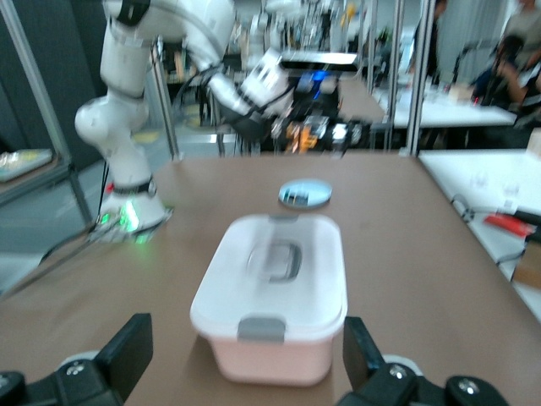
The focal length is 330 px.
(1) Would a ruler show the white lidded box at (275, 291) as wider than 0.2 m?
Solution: Yep
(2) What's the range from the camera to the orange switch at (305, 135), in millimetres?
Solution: About 502 mm
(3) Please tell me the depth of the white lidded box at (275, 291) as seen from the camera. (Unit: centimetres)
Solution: About 51.5 cm
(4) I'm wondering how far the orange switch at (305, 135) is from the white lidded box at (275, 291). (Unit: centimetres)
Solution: About 24.7 cm
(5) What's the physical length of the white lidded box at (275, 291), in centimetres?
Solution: About 33.2 cm
